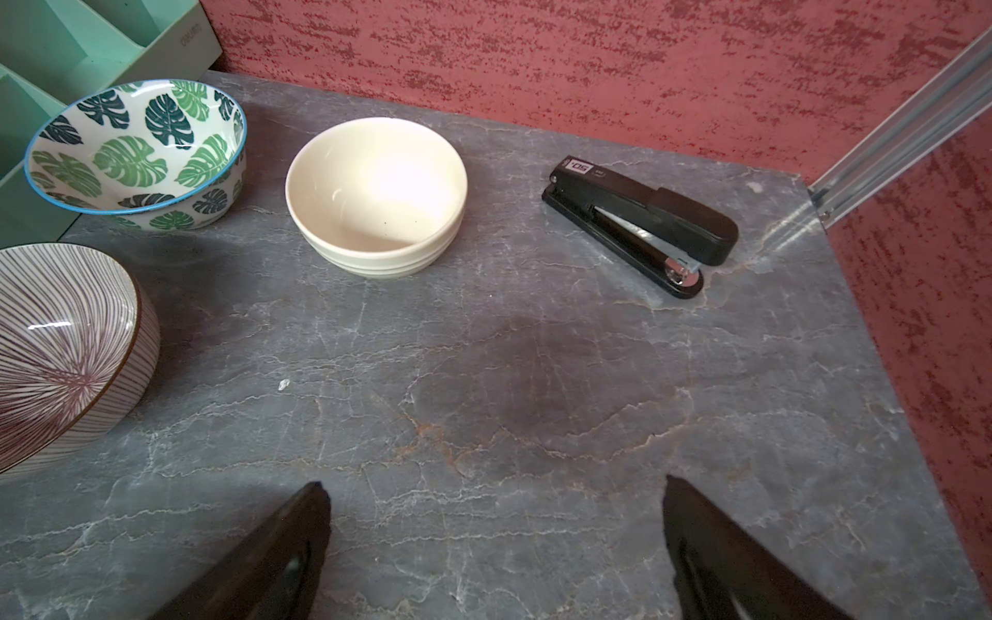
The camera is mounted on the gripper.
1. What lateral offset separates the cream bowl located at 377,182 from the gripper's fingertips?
89 mm to the left
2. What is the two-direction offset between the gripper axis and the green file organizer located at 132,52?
304 mm to the left, then 134 mm up
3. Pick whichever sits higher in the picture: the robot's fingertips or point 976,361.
Point 976,361
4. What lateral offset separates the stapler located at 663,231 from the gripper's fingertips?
129 mm to the right
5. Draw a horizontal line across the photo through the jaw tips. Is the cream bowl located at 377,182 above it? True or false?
True
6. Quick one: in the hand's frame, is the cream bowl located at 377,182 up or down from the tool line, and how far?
46 mm up
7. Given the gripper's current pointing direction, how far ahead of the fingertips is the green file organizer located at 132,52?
285 mm
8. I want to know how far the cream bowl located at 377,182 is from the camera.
271 mm
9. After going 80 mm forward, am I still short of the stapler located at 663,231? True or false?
True
